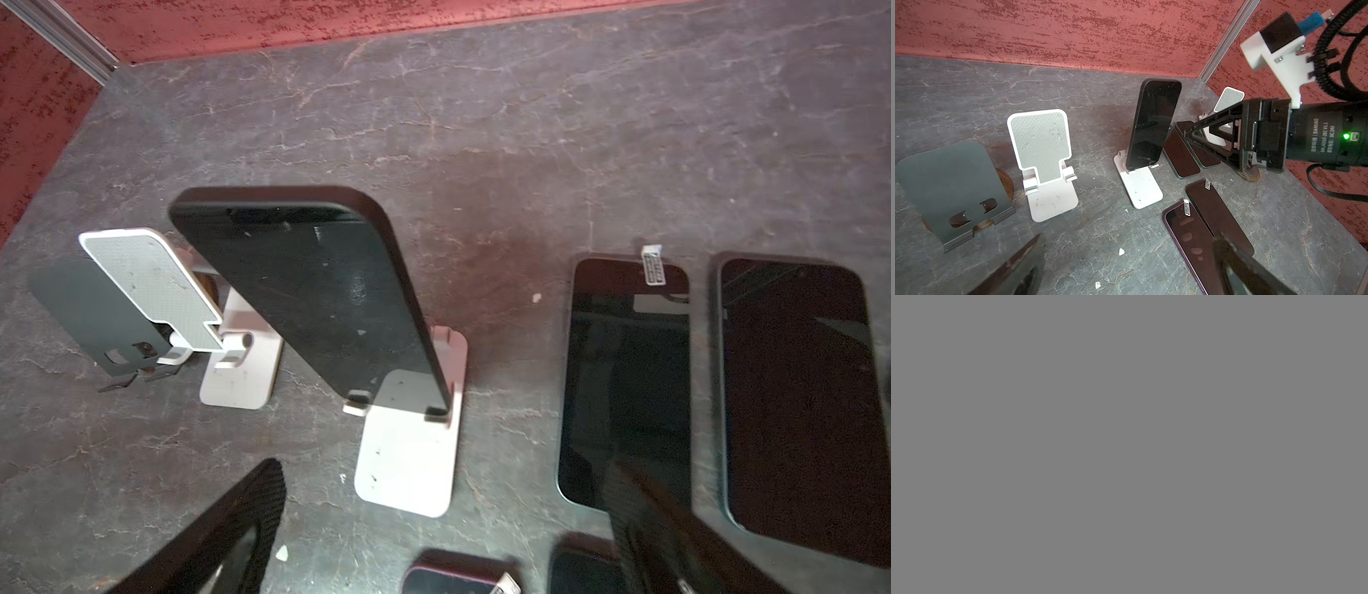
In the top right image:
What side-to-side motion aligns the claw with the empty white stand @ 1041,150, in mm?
Roughly 113 mm to the left for the empty white stand @ 1041,150.
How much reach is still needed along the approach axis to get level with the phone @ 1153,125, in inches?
That'd be 7.4 in.
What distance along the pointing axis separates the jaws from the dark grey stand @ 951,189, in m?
Estimated 0.083 m.
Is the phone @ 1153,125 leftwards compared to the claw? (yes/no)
no
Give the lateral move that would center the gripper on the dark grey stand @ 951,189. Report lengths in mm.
That's 192 mm to the left.
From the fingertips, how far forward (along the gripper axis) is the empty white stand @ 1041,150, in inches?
5.2 in more.
